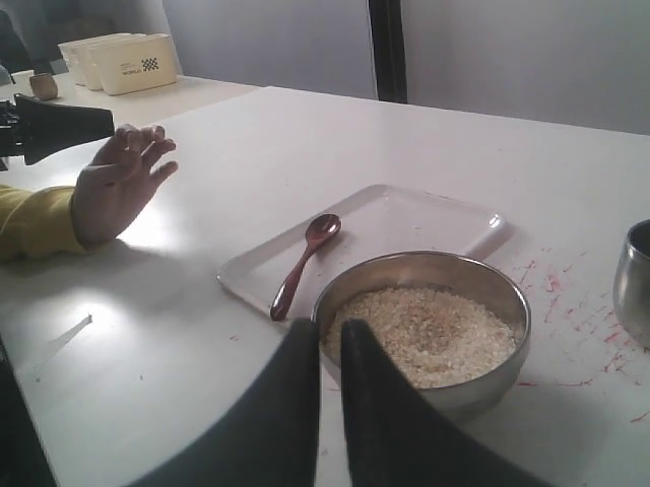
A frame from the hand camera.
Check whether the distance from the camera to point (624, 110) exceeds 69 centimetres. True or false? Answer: True
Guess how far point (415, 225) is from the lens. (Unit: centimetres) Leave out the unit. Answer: 56.9
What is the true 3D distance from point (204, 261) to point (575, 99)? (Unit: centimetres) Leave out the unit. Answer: 83.6
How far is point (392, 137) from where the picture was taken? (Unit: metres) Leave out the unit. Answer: 0.861
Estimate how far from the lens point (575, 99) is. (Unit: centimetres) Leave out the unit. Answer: 102.1
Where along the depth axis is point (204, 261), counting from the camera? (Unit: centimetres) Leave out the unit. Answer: 57.4
